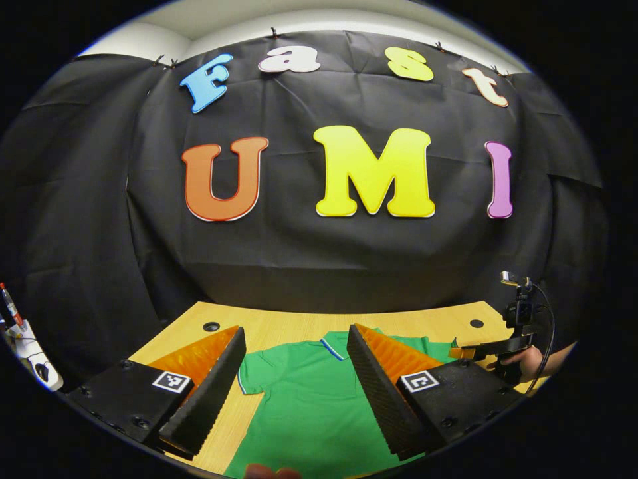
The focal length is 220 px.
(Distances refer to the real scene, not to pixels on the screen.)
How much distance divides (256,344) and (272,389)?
0.553ft

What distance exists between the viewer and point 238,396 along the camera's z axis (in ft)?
0.907

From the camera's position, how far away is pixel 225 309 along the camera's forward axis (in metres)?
0.616

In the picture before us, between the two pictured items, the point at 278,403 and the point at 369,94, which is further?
the point at 369,94

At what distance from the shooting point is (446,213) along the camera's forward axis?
0.556 meters

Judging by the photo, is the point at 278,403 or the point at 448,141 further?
the point at 448,141

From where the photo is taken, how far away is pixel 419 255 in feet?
1.920

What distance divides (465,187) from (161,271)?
3.605ft

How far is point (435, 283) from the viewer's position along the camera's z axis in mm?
602

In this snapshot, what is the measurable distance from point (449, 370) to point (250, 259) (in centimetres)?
61.1

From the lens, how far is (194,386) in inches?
2.29

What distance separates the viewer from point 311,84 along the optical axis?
0.519 m

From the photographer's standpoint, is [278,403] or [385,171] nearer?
[278,403]

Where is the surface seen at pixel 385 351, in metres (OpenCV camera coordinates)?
(0.040, 0.073, 0.104)

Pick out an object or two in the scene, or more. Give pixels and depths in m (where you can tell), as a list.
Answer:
- tabletop (290, 323): 0.570 m
- shirt (303, 406)

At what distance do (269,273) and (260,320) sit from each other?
0.164 metres

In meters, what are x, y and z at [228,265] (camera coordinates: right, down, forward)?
(-0.284, 0.094, 0.620)

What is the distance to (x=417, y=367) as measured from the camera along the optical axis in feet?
0.263
